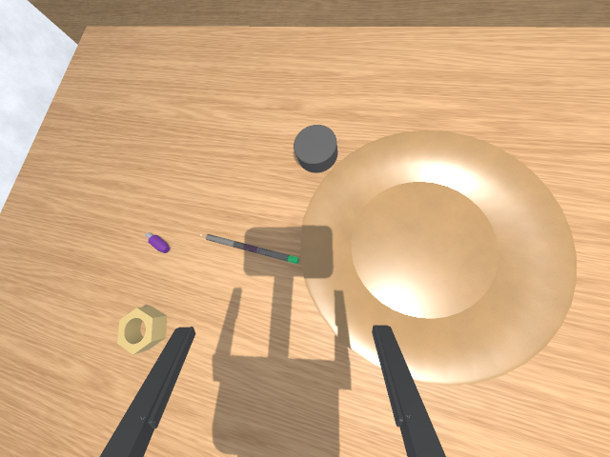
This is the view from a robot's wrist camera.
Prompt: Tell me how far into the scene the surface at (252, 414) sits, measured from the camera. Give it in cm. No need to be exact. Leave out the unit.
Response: 23

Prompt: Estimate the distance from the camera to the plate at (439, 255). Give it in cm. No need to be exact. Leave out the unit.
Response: 23

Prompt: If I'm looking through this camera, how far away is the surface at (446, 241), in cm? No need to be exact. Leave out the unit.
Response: 23

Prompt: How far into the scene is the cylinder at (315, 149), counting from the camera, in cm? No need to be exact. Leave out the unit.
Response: 26

